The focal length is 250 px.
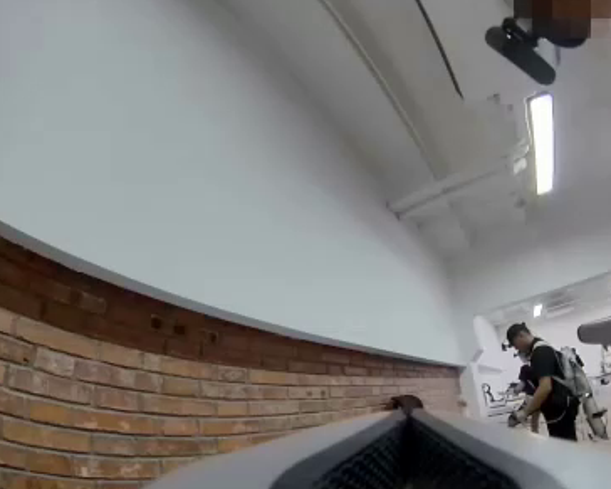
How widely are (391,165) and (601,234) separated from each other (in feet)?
8.681

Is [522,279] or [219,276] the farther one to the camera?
[522,279]

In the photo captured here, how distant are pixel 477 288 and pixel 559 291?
106.2cm

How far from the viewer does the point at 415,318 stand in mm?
1764

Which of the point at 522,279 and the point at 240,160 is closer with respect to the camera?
the point at 240,160

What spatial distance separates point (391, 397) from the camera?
1250mm

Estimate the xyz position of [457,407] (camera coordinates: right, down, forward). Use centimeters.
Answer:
(155.1, 178.4, 202.1)

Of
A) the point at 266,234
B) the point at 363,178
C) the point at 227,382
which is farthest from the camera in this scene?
the point at 363,178

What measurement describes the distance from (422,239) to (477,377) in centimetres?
191.0

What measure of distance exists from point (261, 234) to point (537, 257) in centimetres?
312.6

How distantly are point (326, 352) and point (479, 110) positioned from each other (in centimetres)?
215.4

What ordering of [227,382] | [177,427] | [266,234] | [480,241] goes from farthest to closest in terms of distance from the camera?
[480,241] → [266,234] → [227,382] → [177,427]

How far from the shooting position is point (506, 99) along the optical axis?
1.209m

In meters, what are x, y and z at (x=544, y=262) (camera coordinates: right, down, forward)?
(2.770, 0.113, 2.091)

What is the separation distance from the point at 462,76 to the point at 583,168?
2130 mm

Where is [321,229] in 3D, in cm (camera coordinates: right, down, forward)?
(7.9, -7.8, 131.9)

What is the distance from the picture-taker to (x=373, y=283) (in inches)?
58.97

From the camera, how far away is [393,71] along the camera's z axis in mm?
1629

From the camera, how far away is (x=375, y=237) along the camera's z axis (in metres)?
1.759

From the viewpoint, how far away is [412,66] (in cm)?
156.4

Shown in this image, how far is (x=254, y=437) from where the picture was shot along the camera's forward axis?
747 mm

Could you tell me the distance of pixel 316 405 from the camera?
98.0 cm

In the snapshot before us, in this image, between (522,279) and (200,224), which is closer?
(200,224)
